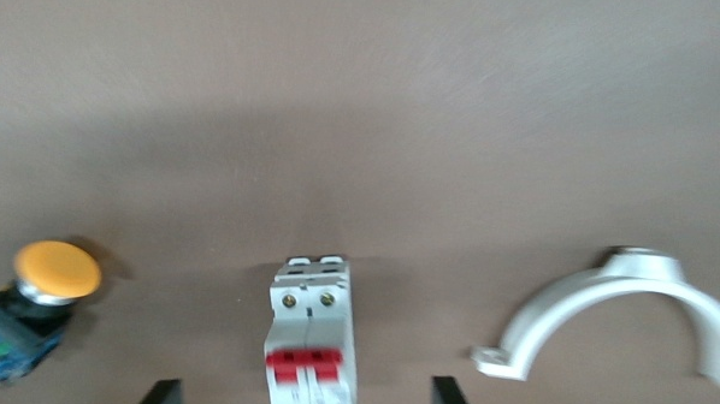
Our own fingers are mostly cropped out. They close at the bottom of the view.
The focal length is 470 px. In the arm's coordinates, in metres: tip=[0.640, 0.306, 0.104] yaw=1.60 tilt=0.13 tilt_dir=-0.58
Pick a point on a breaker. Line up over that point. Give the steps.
Breaker: pixel (308, 344)
Where the gripper would land: (318, 336)
Gap right in the picture ≈ -0.004 m
Gap up in the picture ≈ -0.003 m
Picture right, in the arm's axes = (cos(yaw), sin(yaw)) = (cos(1.60), sin(1.60)) = (-0.029, 1.000)
Picture up, in the arm's axes = (-sin(yaw), cos(yaw)) = (-1.000, -0.029)
Move = gap right × picture right + gap up × picture up = -0.004 × (-0.029, 1.000) + (-0.003) × (-1.000, -0.029) = (0.003, -0.004) m
New position = tip + move = (0.640, 0.306) + (0.003, -0.004) = (0.643, 0.302) m
Distance to move = √(0.003² + (-0.004)²) = 0.005 m
Already lined up (within 0.02 m)? 0.005 < 0.02, so yes
